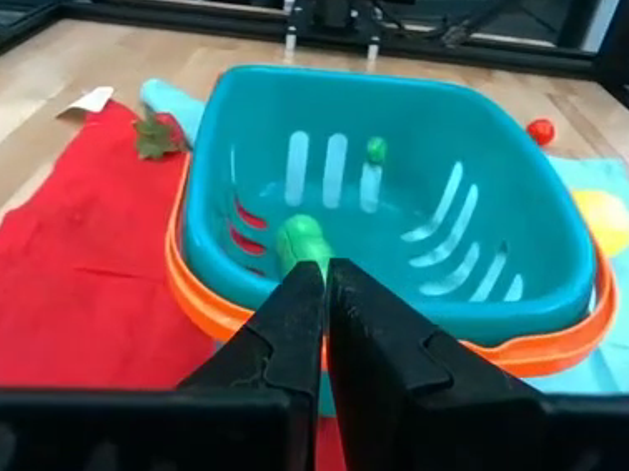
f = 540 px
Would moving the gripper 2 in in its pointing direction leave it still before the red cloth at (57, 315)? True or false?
True.

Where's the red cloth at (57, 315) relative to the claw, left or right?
Left.

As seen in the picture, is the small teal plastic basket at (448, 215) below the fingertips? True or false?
False.

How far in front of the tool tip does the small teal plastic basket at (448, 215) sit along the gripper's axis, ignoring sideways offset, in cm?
21.8 cm.

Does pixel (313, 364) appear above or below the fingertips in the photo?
Below.

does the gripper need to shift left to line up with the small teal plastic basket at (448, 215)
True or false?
False.

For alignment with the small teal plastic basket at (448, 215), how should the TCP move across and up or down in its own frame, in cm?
9.9 cm right, then 7.5 cm down.

